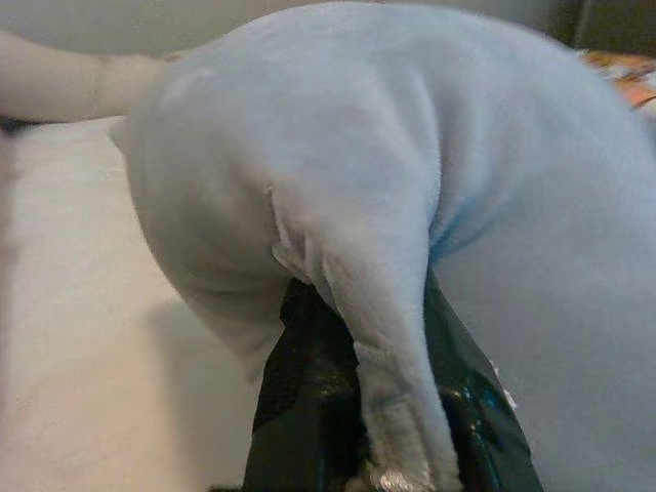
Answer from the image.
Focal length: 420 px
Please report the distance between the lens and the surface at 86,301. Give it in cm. ~41.7 centimetres
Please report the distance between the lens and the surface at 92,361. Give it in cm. ~35.3 centimetres
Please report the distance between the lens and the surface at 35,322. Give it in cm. ~39.3 centimetres
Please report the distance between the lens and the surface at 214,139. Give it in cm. ~8.8 centimetres
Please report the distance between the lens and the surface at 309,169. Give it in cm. ~7.3 centimetres
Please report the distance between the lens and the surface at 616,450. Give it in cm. ~8.1 centimetres
